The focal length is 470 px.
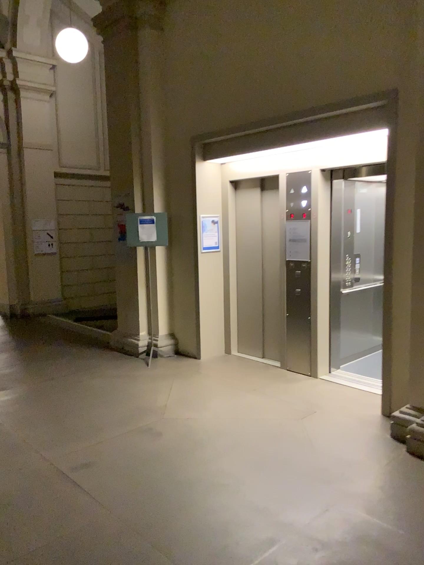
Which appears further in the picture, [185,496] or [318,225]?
[318,225]

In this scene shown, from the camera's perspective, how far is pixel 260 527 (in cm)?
255

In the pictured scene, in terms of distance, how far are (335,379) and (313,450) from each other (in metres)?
1.63

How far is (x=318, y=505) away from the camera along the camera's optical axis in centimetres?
273

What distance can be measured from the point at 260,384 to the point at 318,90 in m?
2.90

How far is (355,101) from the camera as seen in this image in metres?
3.96

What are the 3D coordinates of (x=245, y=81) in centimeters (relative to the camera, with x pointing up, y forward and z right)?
(199, 479, 35)

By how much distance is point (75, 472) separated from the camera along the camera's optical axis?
10.3 feet

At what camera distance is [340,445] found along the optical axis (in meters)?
3.45

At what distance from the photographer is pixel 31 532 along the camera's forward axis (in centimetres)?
255

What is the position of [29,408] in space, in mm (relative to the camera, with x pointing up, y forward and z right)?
(-1200, 4254, -1656)

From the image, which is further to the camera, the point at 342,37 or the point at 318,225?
the point at 318,225

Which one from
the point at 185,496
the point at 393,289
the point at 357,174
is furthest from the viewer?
the point at 357,174

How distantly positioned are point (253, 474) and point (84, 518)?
109 centimetres

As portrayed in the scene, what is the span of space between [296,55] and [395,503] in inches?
148

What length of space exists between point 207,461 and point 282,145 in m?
3.01

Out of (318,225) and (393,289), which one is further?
(318,225)

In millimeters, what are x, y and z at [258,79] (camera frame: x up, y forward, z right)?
(1968, 4680, 473)

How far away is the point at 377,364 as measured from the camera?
16.3 feet

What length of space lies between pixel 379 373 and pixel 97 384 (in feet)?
9.08

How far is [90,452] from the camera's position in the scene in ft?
11.2

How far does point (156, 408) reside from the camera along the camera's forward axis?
4.22 meters

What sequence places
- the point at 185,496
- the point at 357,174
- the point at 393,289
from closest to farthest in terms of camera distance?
the point at 185,496
the point at 393,289
the point at 357,174
